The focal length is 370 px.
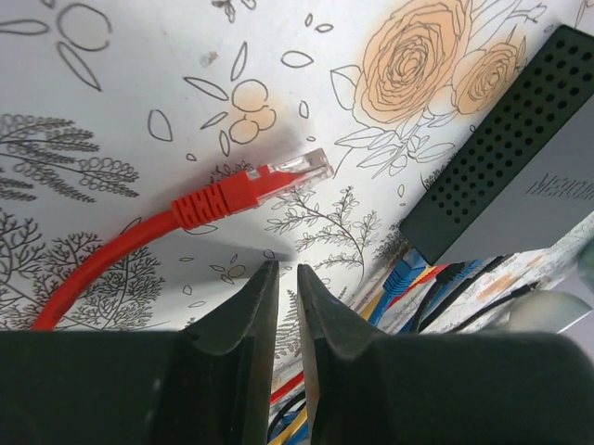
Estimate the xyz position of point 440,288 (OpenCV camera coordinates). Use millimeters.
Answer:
(100, 42, 241)

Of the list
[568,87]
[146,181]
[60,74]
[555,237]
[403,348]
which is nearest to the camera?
[403,348]

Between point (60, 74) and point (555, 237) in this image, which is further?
point (555, 237)

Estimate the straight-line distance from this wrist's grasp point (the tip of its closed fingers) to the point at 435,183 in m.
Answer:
0.077

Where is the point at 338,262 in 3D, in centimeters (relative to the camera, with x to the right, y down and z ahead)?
(2.3, 1.8, 17.6)

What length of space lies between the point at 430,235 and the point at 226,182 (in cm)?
10.8

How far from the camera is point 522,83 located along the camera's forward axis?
0.134 m

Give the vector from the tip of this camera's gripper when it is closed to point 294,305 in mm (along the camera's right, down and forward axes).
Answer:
(4, 23, 38)

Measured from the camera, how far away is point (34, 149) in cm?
7.5

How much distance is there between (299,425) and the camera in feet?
1.263

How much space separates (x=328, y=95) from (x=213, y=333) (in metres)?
0.068

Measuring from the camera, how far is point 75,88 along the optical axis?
0.230ft

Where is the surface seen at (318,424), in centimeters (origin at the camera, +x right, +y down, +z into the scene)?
(0.6, 3.9, 7.0)

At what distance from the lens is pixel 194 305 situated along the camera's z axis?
14.4 cm

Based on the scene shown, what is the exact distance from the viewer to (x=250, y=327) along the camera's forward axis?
80 mm

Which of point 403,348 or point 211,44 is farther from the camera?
point 211,44

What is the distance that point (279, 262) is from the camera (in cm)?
15.1

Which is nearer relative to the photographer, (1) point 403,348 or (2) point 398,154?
(1) point 403,348

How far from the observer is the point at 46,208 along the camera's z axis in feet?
0.279

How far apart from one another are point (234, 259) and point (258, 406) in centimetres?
6.2

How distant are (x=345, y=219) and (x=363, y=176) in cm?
2.2

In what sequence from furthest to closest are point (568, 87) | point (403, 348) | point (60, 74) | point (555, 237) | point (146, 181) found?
point (555, 237) > point (568, 87) > point (146, 181) > point (60, 74) > point (403, 348)

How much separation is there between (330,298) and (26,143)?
7.9 centimetres

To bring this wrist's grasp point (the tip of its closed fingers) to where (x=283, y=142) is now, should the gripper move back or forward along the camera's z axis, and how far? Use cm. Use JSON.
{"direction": "back", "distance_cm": 4.5}

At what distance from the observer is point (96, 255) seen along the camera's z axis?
0.100 metres

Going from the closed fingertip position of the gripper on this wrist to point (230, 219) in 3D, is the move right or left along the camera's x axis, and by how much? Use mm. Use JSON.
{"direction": "left", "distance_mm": 18}

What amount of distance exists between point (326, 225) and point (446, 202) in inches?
2.22
